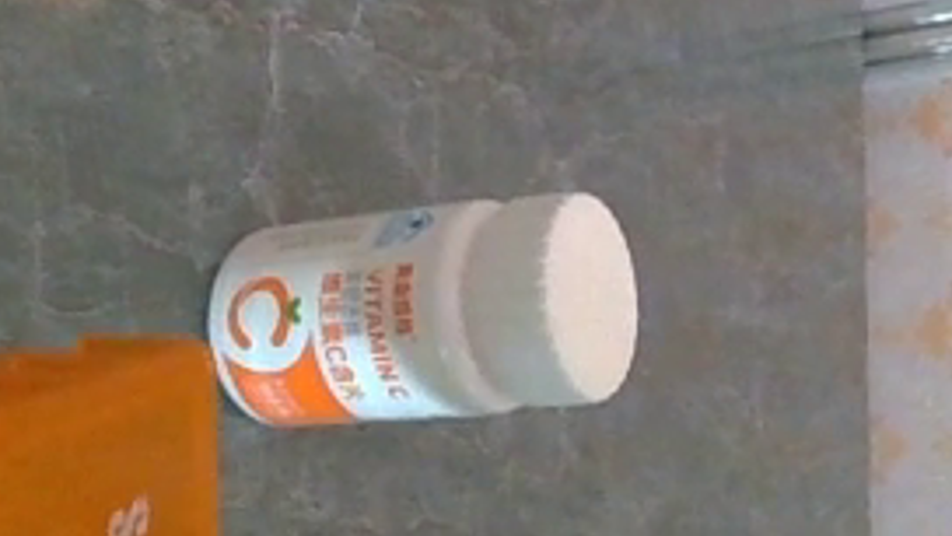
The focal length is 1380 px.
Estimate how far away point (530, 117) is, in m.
0.434
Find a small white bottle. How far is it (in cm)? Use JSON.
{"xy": [446, 310], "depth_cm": 26.1}
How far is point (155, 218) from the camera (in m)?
0.282
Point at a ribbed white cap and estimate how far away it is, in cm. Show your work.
Position in the image: (554, 271)
Edge pixels: (549, 197), (549, 404)
Size in pixels = 404 - 197 = 207 px
True size ≈ 3.9 cm
Depth = focal length · true size / size in pixels = 1380 · 3.9 / 207 = 26.0 cm
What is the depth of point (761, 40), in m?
0.657
